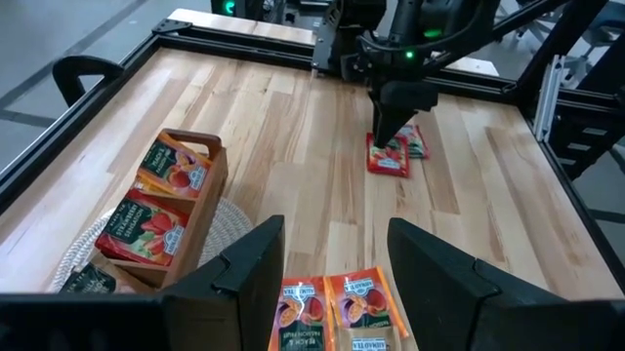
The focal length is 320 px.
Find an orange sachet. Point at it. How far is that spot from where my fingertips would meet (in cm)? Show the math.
Where the fingertips would meet: at (344, 233), depth ≈ 11.0 cm
Orange sachet: at (363, 302), depth ≈ 32.4 cm
Forward = object depth − fingertip depth = 32.4 − 11.0 = 21.4 cm
Right of the fingertips ≈ 4.0 cm
Down from the fingertips ≈ 10.9 cm
Total distance = √(forward² + right² + down²) = √(21.4² + 4.0² + 10.9²) = 24.3 cm
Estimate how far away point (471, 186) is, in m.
0.465
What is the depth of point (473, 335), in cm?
6.2
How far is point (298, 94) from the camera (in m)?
0.568
